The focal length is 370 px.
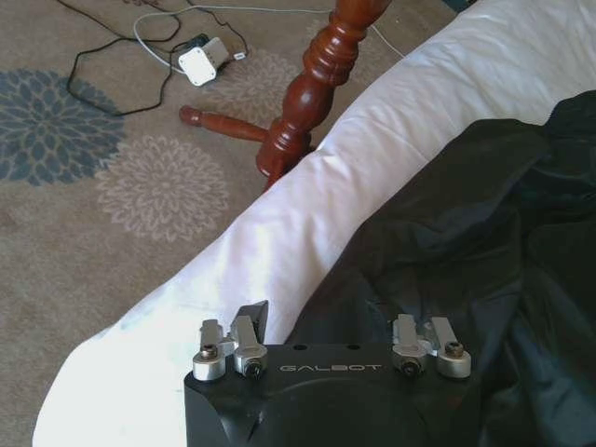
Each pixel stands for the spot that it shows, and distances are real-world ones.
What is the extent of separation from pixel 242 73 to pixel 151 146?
0.491 metres

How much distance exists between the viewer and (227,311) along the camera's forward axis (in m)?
0.243

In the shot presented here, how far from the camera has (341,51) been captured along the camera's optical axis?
0.704m

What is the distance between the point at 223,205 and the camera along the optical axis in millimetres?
1021

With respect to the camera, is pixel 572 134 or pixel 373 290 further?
pixel 572 134

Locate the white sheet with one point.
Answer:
(279, 251)

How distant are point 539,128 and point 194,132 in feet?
2.977

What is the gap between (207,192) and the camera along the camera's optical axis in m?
1.019

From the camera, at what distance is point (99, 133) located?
3.200 feet

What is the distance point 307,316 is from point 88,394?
0.141 m

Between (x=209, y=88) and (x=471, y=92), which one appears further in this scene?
(x=209, y=88)

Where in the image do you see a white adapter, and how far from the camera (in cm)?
(200, 64), 114.3 cm

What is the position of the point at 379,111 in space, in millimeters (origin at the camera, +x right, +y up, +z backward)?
(92, 136, -424)

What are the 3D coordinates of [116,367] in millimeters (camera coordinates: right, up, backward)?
(-111, -84, -220)

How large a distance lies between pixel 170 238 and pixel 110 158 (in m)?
0.274

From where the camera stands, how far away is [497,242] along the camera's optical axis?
0.316 meters

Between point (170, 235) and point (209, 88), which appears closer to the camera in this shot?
point (170, 235)

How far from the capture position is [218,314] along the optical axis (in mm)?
242

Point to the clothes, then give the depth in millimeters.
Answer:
(467, 242), 305 millimeters

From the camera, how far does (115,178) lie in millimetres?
932
